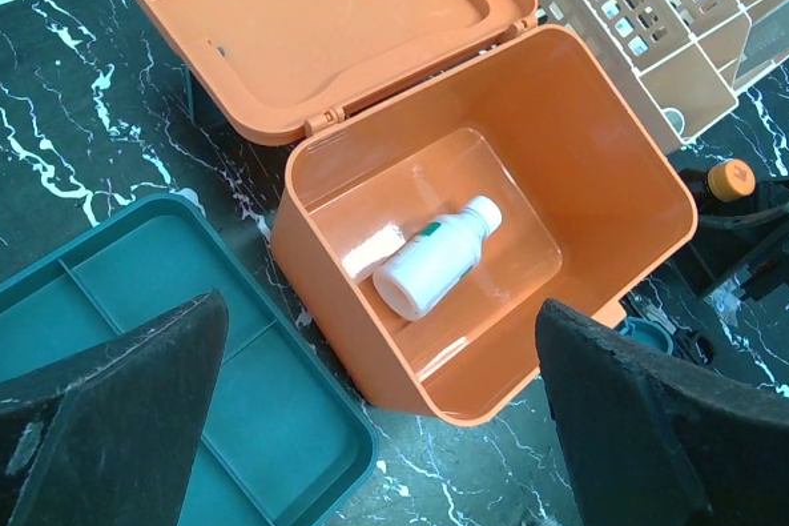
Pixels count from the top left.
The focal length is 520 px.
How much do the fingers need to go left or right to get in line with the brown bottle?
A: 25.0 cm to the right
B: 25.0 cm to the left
A
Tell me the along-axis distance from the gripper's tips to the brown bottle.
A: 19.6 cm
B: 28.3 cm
A
